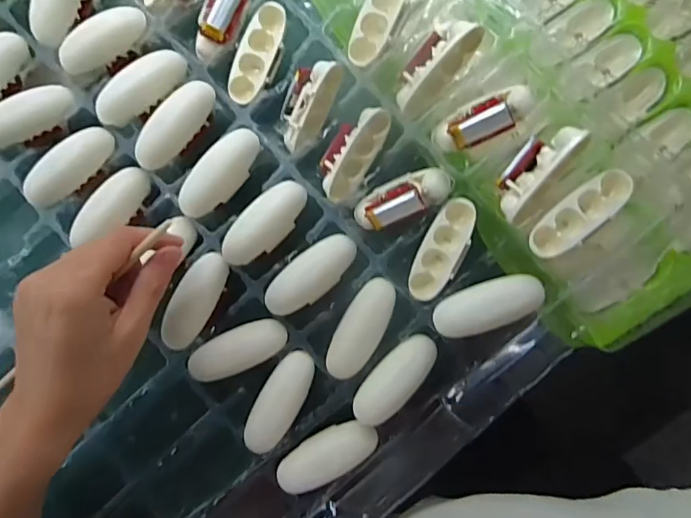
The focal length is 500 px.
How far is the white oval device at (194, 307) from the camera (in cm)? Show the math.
Edge pixels: (220, 254), (168, 347)
True span: about 6.9 cm
Apparent span = sqrt((220 - 168)^2 + (347 - 254)^2) = 107 px
Distance from the camera = focal length * true span / apparent span = 500 * 6.9 / 107 = 32.2 cm
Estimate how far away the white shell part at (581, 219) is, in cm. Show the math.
Edge pixels: (532, 252), (629, 175)
True span: about 7.2 cm
Apparent span = sqrt((629 - 532)^2 + (252 - 175)^2) = 124 px
Distance from the camera = focal length * true span / apparent span = 500 * 7.2 / 124 = 29.0 cm
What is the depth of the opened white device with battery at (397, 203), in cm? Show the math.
Edge pixels: (354, 217), (449, 178)
True span: about 6.5 cm
Apparent span = sqrt((449 - 354)^2 + (217 - 178)^2) = 103 px
Distance from the camera = focal length * true span / apparent span = 500 * 6.5 / 103 = 31.6 cm
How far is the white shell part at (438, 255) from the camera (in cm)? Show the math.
Edge pixels: (467, 199), (417, 300)
True span: about 7.0 cm
Apparent span = sqrt((467 - 417)^2 + (300 - 199)^2) = 113 px
Distance from the camera = focal length * true span / apparent span = 500 * 7.0 / 113 = 31.0 cm
